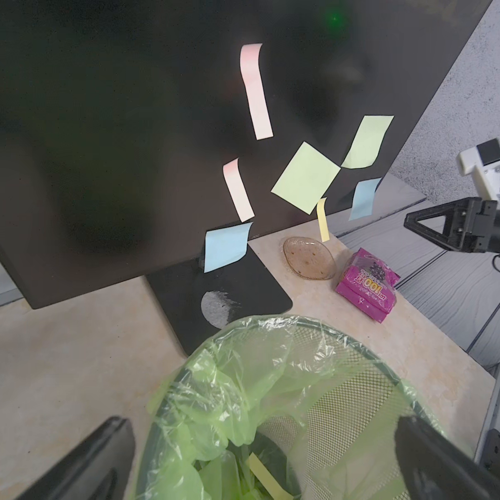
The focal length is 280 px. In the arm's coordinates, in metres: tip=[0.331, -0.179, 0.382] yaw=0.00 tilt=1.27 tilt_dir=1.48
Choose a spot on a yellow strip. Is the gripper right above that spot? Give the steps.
Yellow strip: pixel (263, 474)
Going straight down, the gripper lands at: (196, 484)
Offset right in the image ≈ 0.114 m
Offset up in the image ≈ 0.040 m
Image right, in the arm's axes = (cos(yaw), sin(yaw)) = (cos(0.00), sin(0.00)) = (1.000, 0.000)
Image up, in the arm's axes = (-sin(yaw), cos(yaw)) = (0.000, 1.000)
Move = offset right × image right + offset up × image up = 0.114 × (1.000, 0.000) + 0.040 × (0.000, 1.000) = (0.114, 0.040) m
Target = tip + move = (0.331, -0.179) + (0.114, 0.040) = (0.445, -0.139) m
Length of the move = √(0.114² + 0.040²) = 0.121 m
Lined up (within 0.02 m)? 0.121 ≥ 0.02, so no
